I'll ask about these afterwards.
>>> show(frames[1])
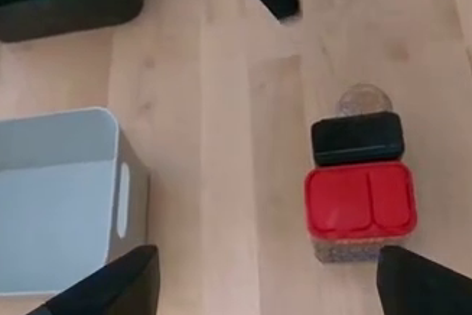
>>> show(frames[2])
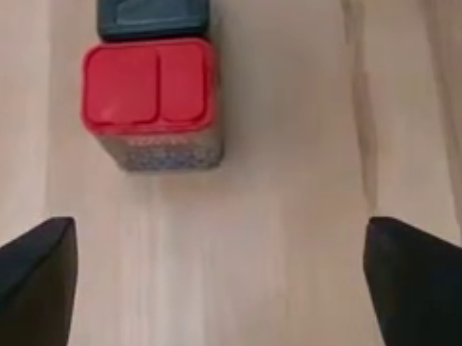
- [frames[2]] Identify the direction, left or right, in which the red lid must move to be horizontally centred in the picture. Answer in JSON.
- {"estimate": "right"}
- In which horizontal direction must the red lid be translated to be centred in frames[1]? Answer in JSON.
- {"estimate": "left"}
